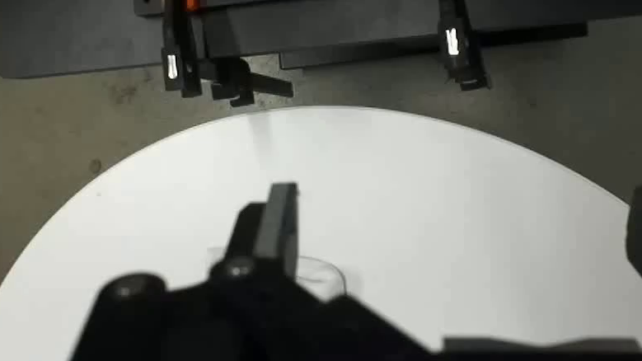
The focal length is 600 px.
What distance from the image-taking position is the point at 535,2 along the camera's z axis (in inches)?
16.97

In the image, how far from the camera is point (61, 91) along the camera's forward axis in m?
1.572

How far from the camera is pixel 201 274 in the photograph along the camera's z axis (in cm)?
64.7

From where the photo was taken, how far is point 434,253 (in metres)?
0.570

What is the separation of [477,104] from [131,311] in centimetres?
120.7

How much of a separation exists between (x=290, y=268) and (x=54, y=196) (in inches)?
63.95

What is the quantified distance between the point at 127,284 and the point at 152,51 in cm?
45.7

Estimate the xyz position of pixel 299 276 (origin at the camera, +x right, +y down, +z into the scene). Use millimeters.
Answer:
(-21, 95, 613)

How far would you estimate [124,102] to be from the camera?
1519mm

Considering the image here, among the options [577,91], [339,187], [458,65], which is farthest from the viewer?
[577,91]

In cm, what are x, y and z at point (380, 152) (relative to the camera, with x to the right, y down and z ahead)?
(5.7, -2.6, 57.3)

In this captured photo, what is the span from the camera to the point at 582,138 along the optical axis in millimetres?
1189

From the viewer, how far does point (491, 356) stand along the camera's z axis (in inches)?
3.79

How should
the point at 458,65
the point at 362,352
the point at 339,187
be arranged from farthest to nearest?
the point at 339,187
the point at 458,65
the point at 362,352

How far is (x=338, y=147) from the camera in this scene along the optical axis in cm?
58.5

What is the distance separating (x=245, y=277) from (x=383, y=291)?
49.1 cm

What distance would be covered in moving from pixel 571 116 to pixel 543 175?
73.8cm

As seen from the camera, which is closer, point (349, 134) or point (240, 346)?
point (240, 346)

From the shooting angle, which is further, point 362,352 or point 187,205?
point 187,205

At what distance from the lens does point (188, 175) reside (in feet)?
2.091

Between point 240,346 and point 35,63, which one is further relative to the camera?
point 35,63

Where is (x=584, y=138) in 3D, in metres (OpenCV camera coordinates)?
(0.529, -0.085, 1.187)

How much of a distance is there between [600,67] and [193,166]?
891 millimetres
